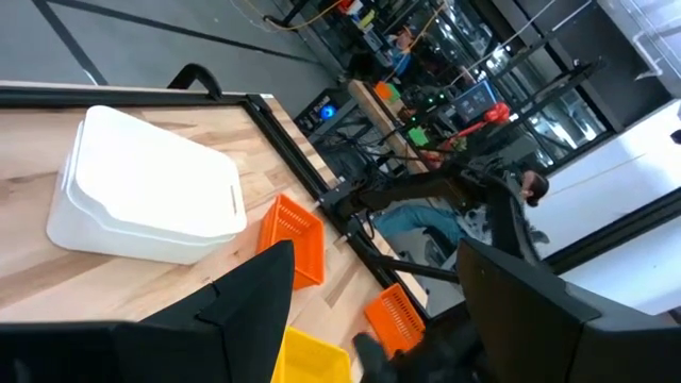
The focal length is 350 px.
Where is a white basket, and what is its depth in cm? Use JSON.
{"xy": [147, 201], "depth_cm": 35.9}
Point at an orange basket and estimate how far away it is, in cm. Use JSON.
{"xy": [400, 317], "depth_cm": 78.9}
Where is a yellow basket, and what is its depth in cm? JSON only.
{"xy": [313, 362], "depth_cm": 49.7}
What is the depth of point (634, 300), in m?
4.28
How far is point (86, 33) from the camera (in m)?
1.76
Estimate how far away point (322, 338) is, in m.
0.60
